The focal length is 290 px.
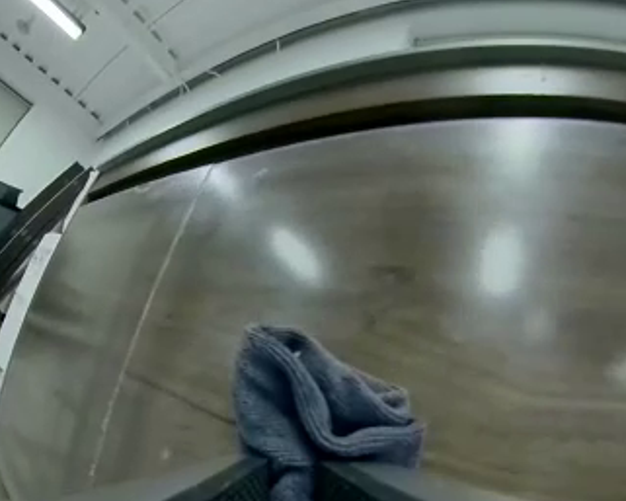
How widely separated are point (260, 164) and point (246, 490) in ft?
0.71

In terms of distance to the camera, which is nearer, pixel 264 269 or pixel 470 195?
pixel 470 195

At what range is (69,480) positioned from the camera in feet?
0.47

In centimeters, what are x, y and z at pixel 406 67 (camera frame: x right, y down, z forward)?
(7.5, -15.1, 22.4)

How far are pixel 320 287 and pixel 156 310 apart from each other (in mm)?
130

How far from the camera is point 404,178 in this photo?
161 mm

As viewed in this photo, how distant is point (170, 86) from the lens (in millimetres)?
2452

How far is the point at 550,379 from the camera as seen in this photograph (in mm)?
80

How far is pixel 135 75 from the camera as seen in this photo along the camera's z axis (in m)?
2.51

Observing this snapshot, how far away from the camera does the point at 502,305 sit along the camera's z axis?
102 mm

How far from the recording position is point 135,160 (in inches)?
15.92

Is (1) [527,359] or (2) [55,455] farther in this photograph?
(2) [55,455]

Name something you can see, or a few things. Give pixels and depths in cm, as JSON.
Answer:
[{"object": "blue cloth", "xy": [318, 406], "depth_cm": 9.0}]

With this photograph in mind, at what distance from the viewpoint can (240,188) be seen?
0.23m

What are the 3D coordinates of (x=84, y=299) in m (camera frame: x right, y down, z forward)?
(-0.249, 0.042, 0.265)

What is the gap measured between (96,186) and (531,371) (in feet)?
2.01

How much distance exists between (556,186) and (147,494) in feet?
0.65

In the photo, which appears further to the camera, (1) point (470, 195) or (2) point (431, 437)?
(1) point (470, 195)
